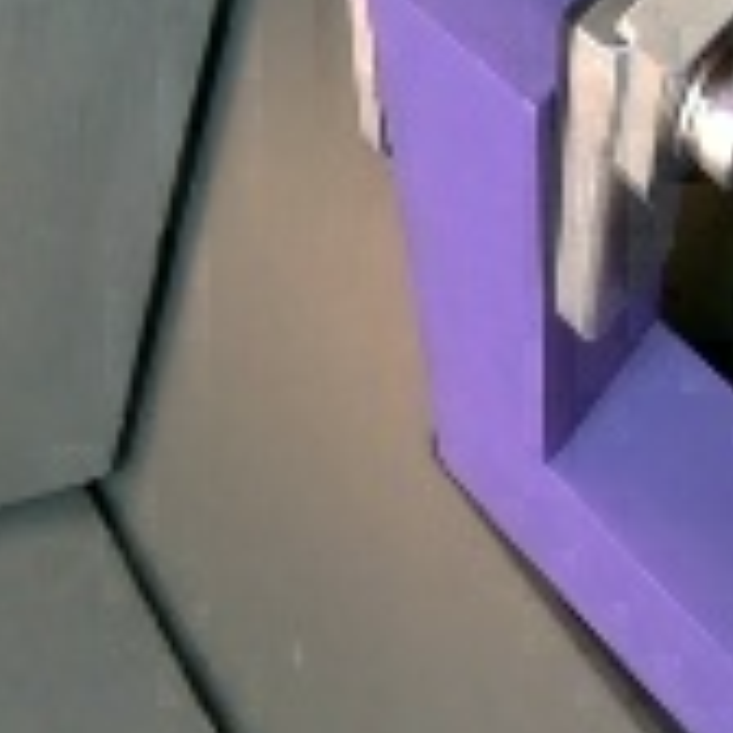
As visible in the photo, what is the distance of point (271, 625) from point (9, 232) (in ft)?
0.446

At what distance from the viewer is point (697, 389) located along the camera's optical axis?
0.172 metres

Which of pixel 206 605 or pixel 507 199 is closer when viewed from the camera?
pixel 507 199

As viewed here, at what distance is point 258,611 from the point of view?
13.45 inches

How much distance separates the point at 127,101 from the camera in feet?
1.112

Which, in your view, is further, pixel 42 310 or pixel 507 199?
pixel 42 310

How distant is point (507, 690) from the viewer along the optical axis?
0.263m

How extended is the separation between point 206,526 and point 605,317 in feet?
0.805

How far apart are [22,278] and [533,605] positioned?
0.208 meters

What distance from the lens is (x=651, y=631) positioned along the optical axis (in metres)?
0.171

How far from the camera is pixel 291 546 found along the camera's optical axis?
326 mm

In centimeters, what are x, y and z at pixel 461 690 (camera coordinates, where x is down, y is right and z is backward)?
(6.6, 2.6, -27.5)

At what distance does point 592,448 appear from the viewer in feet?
0.562

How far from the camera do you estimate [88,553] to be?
0.399m

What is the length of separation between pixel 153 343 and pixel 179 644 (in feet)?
0.272

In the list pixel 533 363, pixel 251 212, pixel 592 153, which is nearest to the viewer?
pixel 592 153

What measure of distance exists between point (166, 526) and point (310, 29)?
0.151m

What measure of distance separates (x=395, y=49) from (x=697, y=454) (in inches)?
2.90

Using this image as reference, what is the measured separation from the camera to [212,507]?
0.356 metres

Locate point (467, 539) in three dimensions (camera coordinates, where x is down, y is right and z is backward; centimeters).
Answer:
(3.5, 2.7, -27.0)

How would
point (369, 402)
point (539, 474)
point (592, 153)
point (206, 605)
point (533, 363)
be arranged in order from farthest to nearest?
point (206, 605)
point (369, 402)
point (539, 474)
point (533, 363)
point (592, 153)

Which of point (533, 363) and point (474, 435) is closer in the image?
point (533, 363)

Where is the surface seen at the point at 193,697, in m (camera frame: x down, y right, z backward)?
(0.087, -0.060, -0.362)
